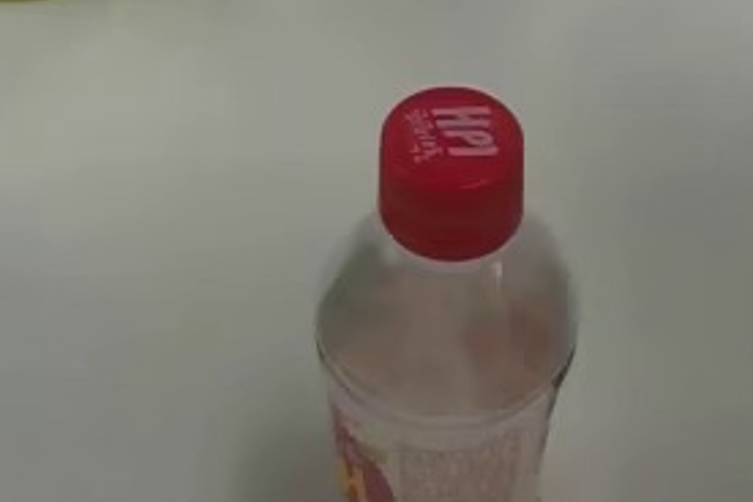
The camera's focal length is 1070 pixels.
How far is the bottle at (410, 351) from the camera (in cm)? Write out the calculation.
Physical size ≈ 6.4 cm
Opposite edges: (317, 351), (574, 351)
Apparent size = 574 - 317 = 257 px
Distance from the camera = focal length × physical size / apparent size = 1070 × 6.4 / 257 = 26.6 cm
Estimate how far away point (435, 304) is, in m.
0.244
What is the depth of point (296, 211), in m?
0.474
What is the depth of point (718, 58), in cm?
54.1
